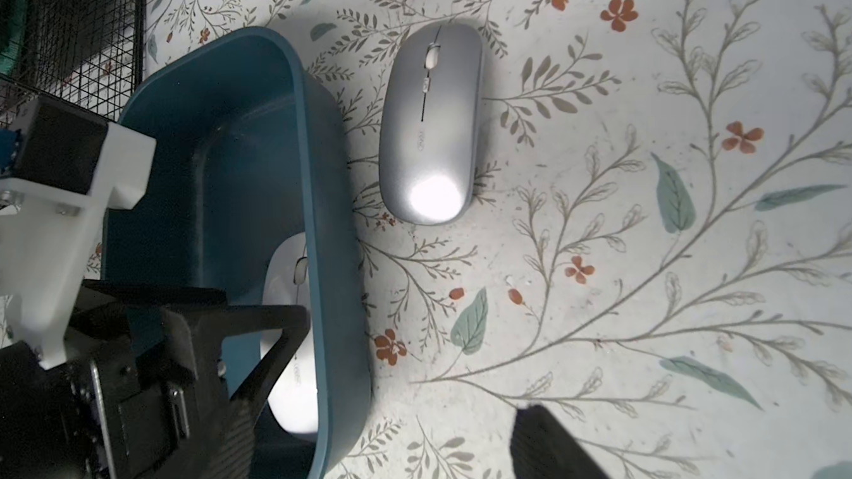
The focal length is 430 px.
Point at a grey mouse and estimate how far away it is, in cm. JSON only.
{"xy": [430, 111], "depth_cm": 23.3}
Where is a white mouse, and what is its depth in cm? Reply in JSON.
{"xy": [286, 282], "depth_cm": 25.3}
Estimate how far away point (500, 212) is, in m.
0.232
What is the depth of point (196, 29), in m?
0.382
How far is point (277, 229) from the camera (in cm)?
29.6
